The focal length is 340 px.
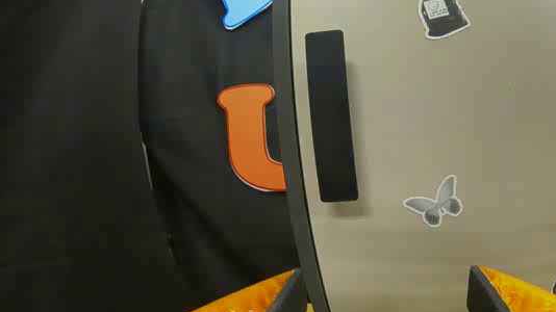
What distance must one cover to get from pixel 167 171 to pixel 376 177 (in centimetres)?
74.3

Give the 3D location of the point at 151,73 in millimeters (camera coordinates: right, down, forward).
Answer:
(-370, -241, 864)

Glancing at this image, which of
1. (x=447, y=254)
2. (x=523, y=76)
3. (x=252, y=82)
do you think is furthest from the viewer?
(x=252, y=82)

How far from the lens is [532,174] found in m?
0.194

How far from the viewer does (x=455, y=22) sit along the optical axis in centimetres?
20.0

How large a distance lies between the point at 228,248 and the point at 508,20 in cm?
83.1

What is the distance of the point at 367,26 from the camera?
0.728 feet

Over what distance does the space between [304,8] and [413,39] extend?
9.0cm

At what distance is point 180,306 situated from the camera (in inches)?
34.42

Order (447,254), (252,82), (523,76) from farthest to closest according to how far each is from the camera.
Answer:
1. (252,82)
2. (447,254)
3. (523,76)

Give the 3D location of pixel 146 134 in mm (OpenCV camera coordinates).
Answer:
(-373, -56, 877)

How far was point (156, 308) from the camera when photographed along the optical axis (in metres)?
0.825

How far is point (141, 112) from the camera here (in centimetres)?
87.6

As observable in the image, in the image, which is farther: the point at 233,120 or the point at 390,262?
the point at 233,120

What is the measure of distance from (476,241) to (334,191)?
0.395 ft

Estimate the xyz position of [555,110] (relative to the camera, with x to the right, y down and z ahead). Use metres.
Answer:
(0.204, -0.036, 0.182)

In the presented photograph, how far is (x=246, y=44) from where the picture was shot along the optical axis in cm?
79.8

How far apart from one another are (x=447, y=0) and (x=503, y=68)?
0.074m

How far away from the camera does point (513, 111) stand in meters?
0.194

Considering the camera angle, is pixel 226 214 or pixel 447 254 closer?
pixel 447 254

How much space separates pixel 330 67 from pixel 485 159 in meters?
0.136

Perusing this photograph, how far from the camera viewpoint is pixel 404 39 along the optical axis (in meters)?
0.214
